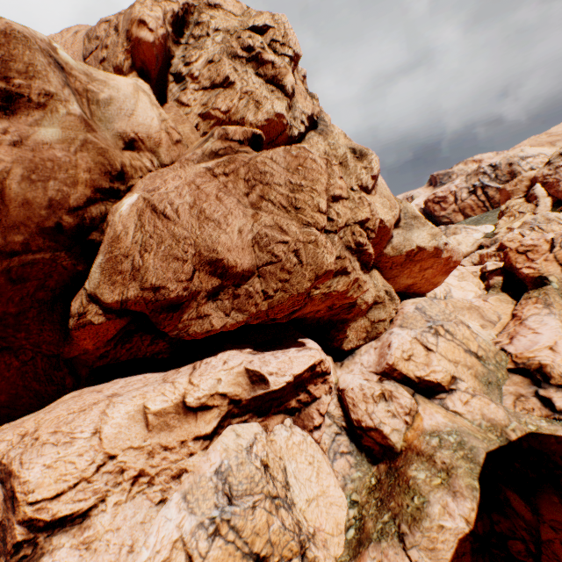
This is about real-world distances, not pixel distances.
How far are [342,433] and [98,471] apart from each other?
40.1 feet

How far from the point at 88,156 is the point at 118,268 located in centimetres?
442

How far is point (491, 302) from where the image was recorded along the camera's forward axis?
23359mm

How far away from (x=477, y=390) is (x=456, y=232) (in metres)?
45.6

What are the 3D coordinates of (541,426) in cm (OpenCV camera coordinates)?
(1199, 670, 1295)

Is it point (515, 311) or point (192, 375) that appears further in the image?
point (515, 311)

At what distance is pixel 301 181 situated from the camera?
13.0m

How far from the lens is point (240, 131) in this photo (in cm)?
1438

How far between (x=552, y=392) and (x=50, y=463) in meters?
22.1

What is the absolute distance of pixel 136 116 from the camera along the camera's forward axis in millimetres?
12805

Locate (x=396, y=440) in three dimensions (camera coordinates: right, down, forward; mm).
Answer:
(5811, 8020, 14141)

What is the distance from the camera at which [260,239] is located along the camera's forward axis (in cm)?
1181

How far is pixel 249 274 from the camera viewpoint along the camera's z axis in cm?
1202

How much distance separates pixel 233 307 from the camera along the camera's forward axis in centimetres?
1241

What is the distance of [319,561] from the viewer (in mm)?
12078

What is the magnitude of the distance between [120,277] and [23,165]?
14.4ft

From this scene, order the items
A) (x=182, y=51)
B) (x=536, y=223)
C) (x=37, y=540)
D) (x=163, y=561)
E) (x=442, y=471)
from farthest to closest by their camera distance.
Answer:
(x=536, y=223) > (x=182, y=51) > (x=442, y=471) > (x=163, y=561) > (x=37, y=540)

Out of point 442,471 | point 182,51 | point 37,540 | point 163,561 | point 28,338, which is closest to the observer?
point 37,540

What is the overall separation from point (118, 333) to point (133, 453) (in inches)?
209

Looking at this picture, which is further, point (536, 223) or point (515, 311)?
point (536, 223)

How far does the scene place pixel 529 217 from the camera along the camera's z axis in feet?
106

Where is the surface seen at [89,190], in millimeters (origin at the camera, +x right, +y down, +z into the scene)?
(-7271, -3411, 10648)
